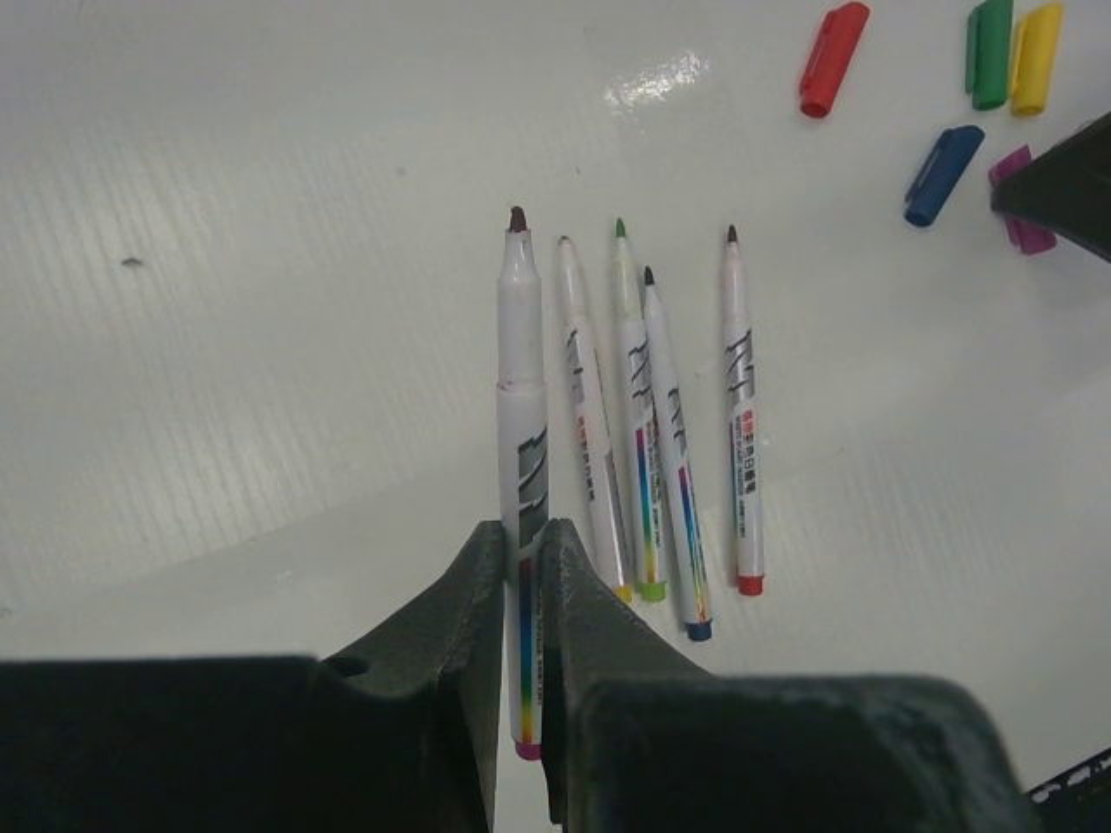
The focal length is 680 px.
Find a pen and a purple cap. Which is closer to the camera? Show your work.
Pen: at (665, 380), depth: about 23.8 cm
Purple cap: at (1032, 238), depth: about 27.1 cm
Comparison: 23.8 < 27.1
Closer: pen
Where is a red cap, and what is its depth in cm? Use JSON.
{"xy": [839, 35], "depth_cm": 24.5}
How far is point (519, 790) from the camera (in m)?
0.239
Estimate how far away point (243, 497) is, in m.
0.218
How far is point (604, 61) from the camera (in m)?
0.237
